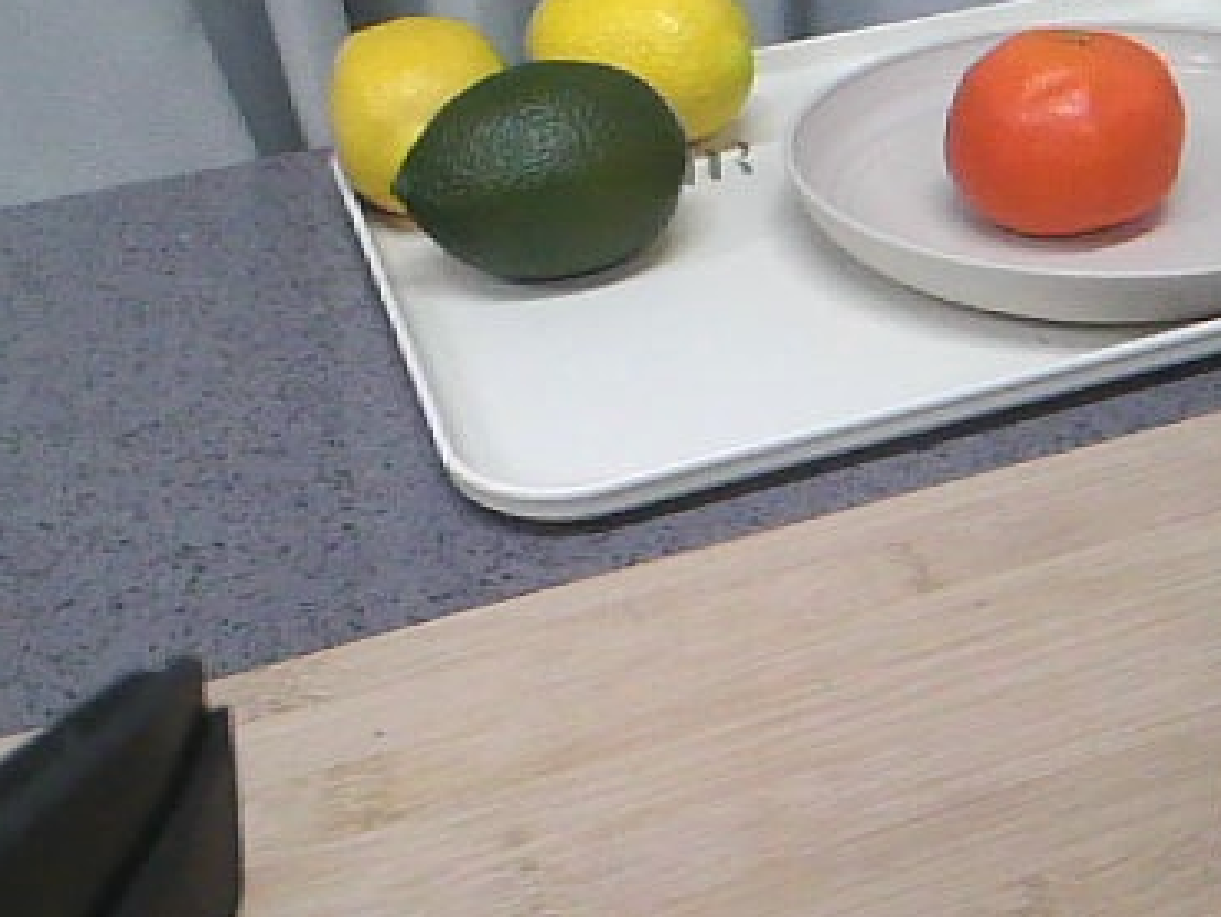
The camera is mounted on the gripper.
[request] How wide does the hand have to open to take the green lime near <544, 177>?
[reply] 74 millimeters
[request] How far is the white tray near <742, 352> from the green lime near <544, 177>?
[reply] 76 millimeters
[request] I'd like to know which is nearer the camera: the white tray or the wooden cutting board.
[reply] the wooden cutting board
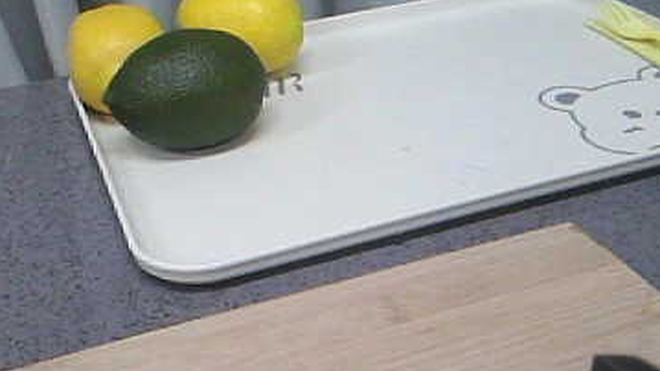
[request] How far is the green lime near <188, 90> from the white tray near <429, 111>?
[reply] 149 millimeters
